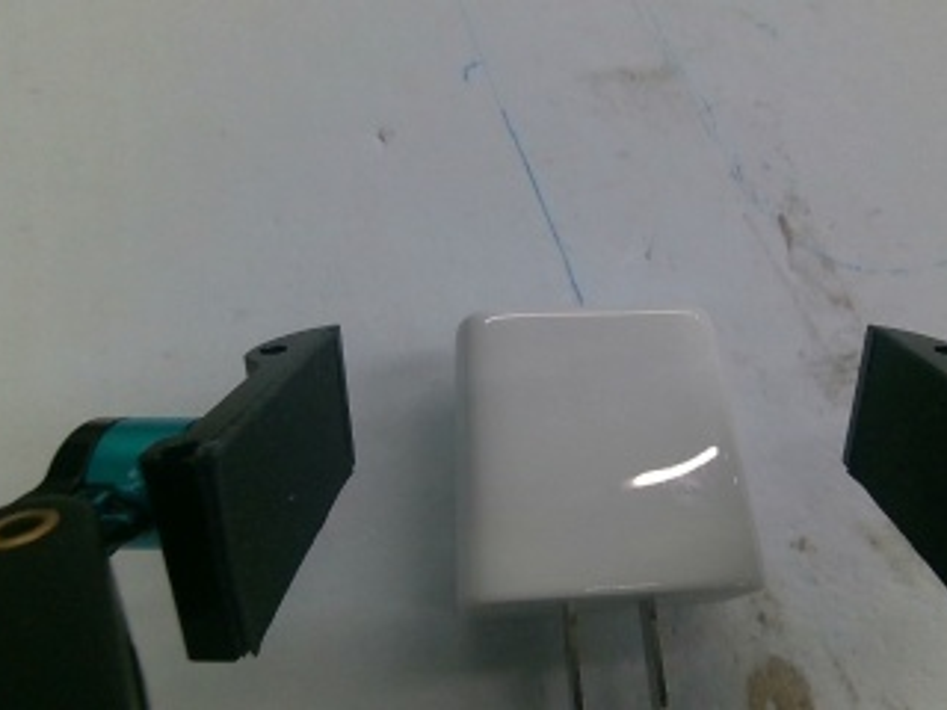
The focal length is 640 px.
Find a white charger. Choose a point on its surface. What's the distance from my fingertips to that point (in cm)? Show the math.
Where the fingertips would meet: at (596, 397), depth ≈ 11.4 cm
White charger: at (605, 510), depth ≈ 9.7 cm
Ahead = object depth - fingertip depth = 9.7 - 11.4 = -1.7 cm
Right of the fingertips ≈ 0.0 cm
Down from the fingertips ≈ 1.6 cm
Straight-line distance = √(ahead² + right² + down²) = √((-1.7)² + 0.0² + 1.6²) = 2.3 cm
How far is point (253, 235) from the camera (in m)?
0.150
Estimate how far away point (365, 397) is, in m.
0.133
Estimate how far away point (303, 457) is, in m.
0.084
